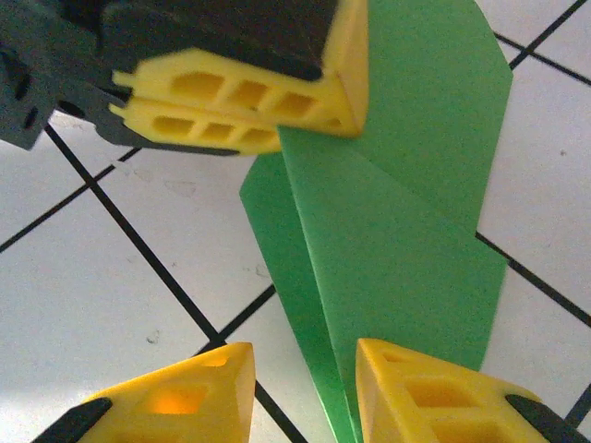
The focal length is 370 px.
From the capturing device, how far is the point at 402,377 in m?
0.070

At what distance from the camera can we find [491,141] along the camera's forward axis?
0.159 meters

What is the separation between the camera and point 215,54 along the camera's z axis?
0.204 feet

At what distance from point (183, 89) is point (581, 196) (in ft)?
0.516

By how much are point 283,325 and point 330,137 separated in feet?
0.238

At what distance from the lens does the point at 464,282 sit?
0.419 feet

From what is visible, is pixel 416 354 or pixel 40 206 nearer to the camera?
pixel 416 354

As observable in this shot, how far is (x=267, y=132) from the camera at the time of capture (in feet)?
0.328

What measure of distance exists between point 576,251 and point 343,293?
10.1 cm

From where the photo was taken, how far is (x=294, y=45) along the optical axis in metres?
0.066

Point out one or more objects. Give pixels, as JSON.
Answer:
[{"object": "folded paper", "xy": [397, 232]}]

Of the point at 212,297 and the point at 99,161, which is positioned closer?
the point at 212,297

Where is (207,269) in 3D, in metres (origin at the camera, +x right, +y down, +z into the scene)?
(-0.036, 0.018, 0.149)

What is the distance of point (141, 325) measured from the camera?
14.1cm

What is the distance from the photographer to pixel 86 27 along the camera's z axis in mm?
54

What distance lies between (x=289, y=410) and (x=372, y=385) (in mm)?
62

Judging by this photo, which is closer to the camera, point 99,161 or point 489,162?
point 489,162

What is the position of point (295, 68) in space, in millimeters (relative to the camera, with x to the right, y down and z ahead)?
(0, -29, 67)
